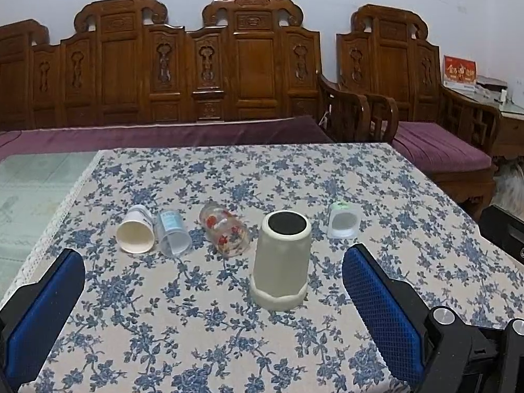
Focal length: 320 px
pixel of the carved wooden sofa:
<163, 70>
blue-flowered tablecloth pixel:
<215, 353>
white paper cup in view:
yes
